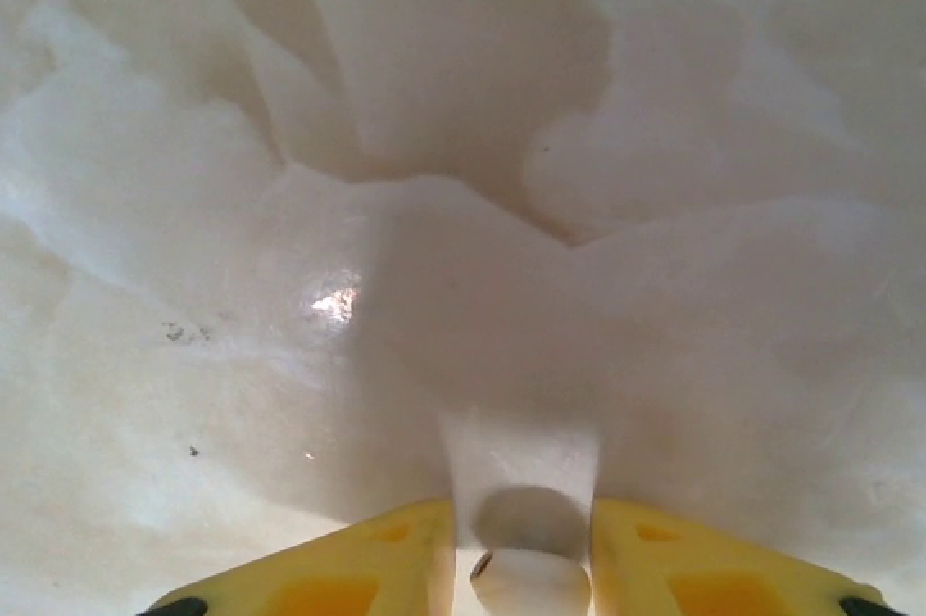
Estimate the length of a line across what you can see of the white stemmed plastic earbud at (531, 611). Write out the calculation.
Real size ≈ 1.4 cm
Endpoints: (489, 611), (587, 611)
Apparent size = 587 − 489 = 98 px
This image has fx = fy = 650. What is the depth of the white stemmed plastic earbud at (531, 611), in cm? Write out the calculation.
Distance from the camera = focal length × real size ÷ apparent size = 650 × 1.4 ÷ 98 = 9.3 cm
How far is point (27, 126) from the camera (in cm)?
7.4
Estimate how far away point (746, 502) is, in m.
0.088
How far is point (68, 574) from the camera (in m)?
0.106
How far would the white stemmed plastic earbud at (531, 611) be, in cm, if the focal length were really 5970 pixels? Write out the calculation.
Distance from the camera = focal length × real size ÷ apparent size = 5970 × 1.4 ÷ 98 = 85.3 cm
